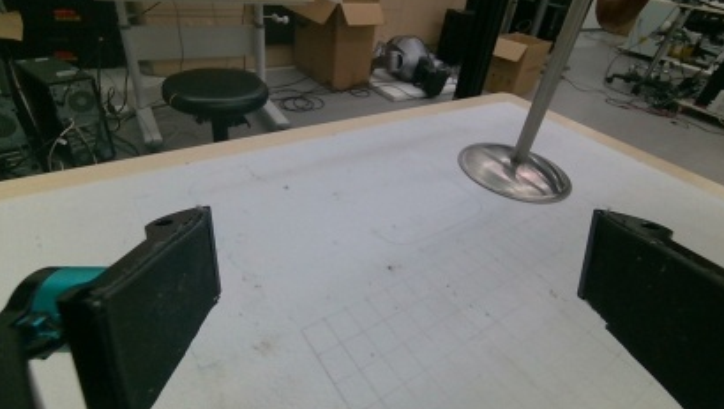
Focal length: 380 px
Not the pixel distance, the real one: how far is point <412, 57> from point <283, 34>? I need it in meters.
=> 0.89 m
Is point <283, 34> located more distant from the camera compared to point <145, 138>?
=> yes
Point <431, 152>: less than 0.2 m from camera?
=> no
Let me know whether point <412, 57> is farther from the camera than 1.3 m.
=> yes
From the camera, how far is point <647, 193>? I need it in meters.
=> 0.52 m
